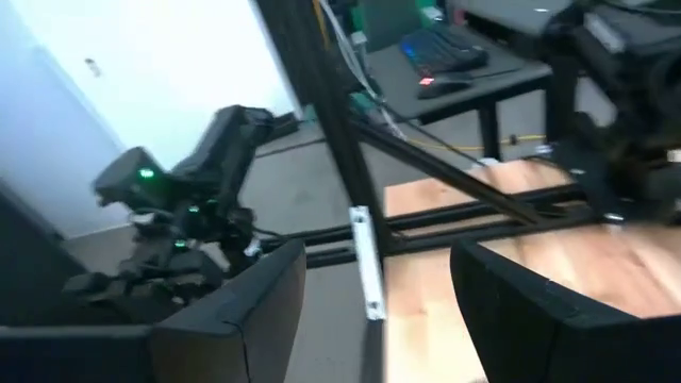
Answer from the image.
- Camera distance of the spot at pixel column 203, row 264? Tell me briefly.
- The spot at pixel column 203, row 264 is at a depth of 399 mm.
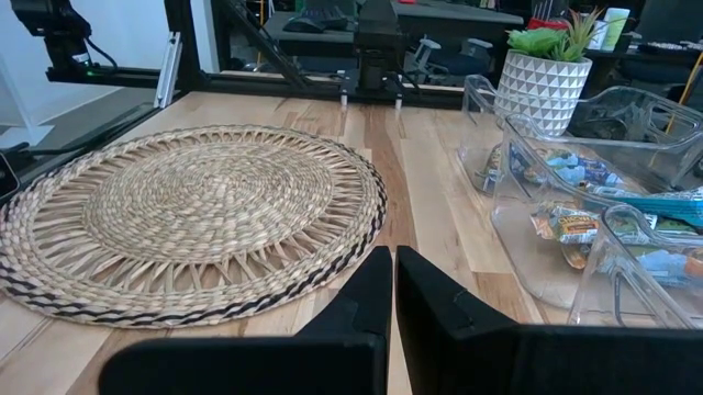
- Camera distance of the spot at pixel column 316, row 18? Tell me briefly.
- The spot at pixel column 316, row 18 is at a depth of 1155 mm.
